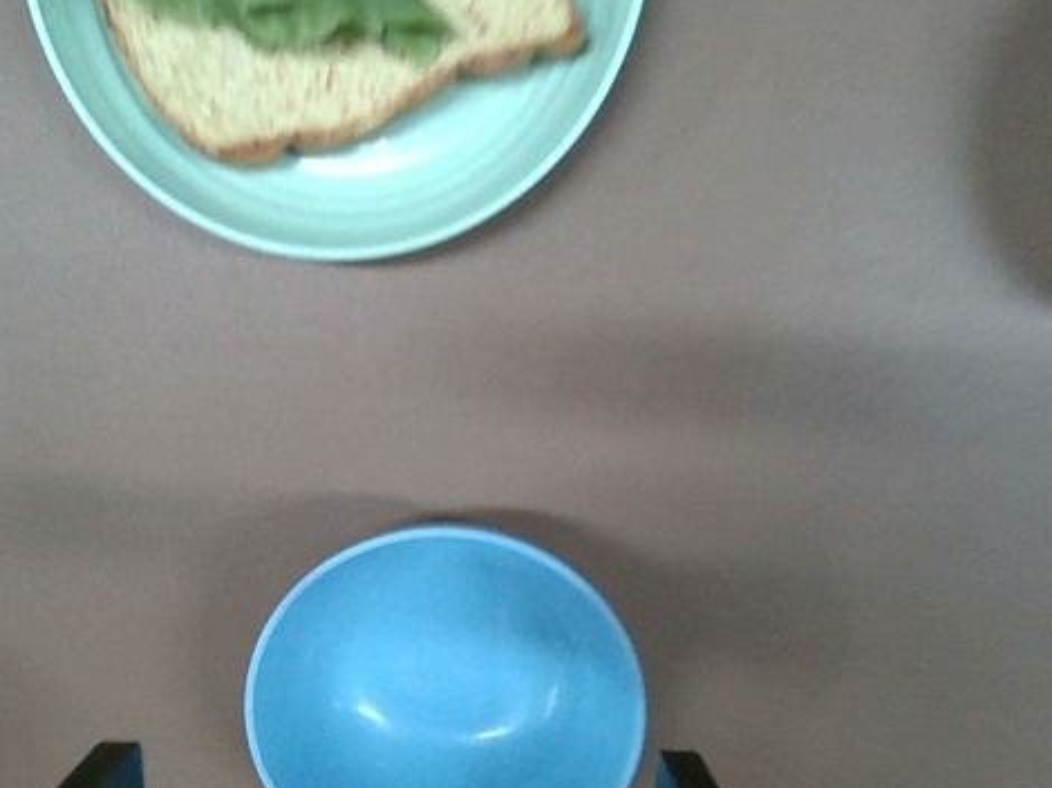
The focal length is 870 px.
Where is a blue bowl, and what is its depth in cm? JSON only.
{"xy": [444, 695], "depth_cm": 34.1}
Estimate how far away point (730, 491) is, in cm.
32.6
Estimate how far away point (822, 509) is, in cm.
32.6
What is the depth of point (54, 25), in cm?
27.8
